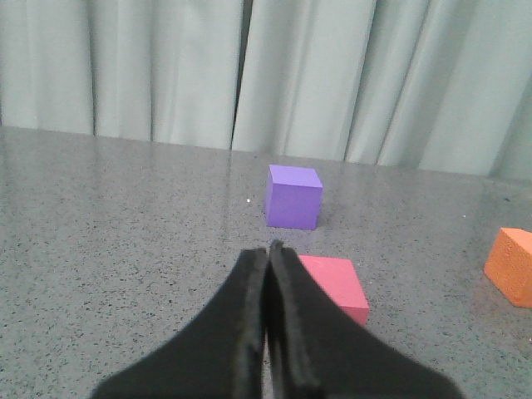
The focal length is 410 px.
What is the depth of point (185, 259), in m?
0.421
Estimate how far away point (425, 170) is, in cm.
76.7
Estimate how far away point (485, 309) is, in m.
0.416
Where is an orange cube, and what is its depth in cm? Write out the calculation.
Position in the image: (513, 266)
Edges: (507, 228), (507, 298)
Size in pixels = 298 - 228 = 70 px
Physical size ≈ 7.4 cm
Distance = focal length · physical size / size in pixels = 410 · 7.4 / 70 = 43.3 cm
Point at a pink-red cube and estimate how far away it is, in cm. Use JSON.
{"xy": [337, 285], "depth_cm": 31.9}
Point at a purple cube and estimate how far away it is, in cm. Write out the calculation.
Position in the image: (293, 197)
Edges: (291, 228), (296, 167)
Size in pixels = √((296 - 291)² + (228 - 167)²) = 61 px
Physical size ≈ 7.9 cm
Distance = focal length · physical size / size in pixels = 410 · 7.9 / 61 = 53.1 cm
